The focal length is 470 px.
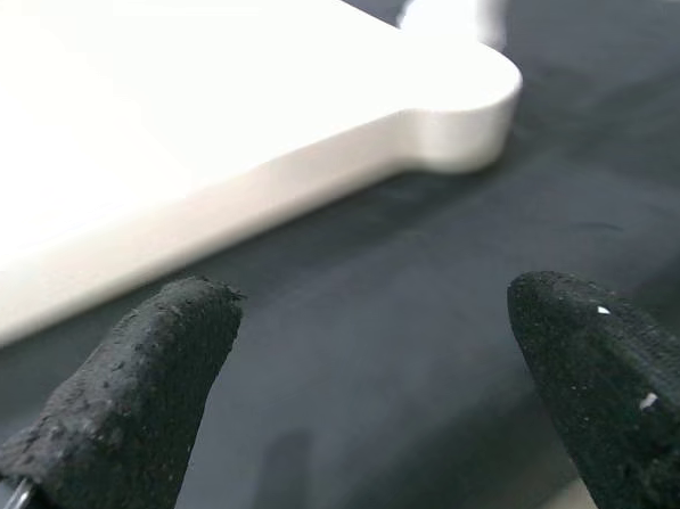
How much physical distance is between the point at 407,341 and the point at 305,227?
0.072 m

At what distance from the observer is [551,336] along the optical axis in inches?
3.37

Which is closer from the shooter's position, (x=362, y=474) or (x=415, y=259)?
(x=362, y=474)

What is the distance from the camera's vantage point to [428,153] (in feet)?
0.756

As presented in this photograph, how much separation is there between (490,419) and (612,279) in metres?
0.083

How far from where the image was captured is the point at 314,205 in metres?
0.219

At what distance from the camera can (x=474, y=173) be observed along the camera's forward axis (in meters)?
0.237

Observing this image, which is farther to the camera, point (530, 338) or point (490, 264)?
point (490, 264)

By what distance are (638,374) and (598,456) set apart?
16 millimetres

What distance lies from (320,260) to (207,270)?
49 millimetres

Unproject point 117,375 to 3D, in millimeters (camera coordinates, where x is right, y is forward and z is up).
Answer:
(-30, 63, -16)

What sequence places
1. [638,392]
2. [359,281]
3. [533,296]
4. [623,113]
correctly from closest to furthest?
[638,392] → [533,296] → [359,281] → [623,113]

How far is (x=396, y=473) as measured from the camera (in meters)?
0.152

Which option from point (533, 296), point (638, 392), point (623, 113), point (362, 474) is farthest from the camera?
point (623, 113)

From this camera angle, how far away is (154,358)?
0.068m

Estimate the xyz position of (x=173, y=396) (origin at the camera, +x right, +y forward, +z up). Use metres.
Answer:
(-0.026, 0.071, -0.022)

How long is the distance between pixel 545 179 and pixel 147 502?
226mm

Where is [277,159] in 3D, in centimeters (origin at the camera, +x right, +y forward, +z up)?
(-2.6, 19.2, 3.9)

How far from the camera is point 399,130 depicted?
0.217 meters

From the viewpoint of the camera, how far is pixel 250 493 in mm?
143

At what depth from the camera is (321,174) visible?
0.209 meters

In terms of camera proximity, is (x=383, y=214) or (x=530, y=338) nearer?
(x=530, y=338)

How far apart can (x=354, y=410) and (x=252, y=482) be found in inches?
1.62
